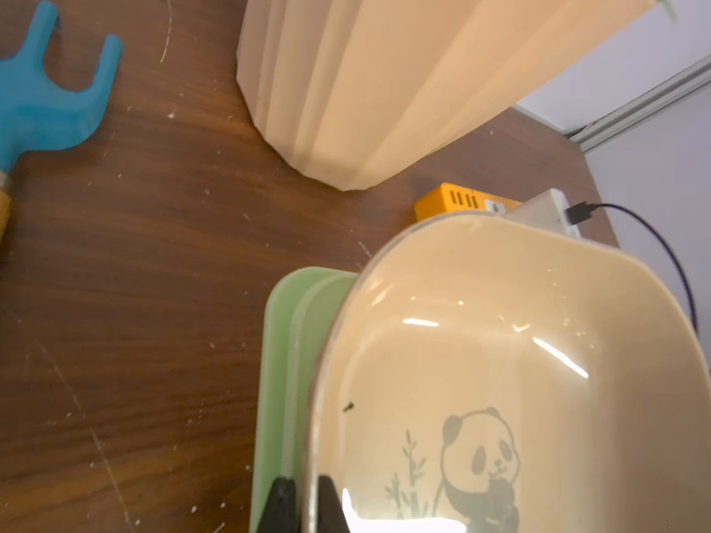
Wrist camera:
**In this image, is the spot at (644,44) over 1300mm away from the camera? Write 1 for yes and 0 for no.**
0

**In this image, is the spot at (401,158) over 400mm away from the camera? Write 1 for yes and 0 for no.**
0

**In this image, is the spot at (200,486) over 74mm away from the camera? Write 1 for yes and 0 for no.**
1

**In this image, is the spot at (506,508) over 70mm away from the camera? Write 1 for yes and 0 for no.**
1

**In this image, is the spot at (179,276) over 100mm away from the camera? Write 1 for yes and 0 for no.**
1

**In this image, is the spot at (516,482) over 74mm away from the camera? Write 1 for yes and 0 for no.**
1

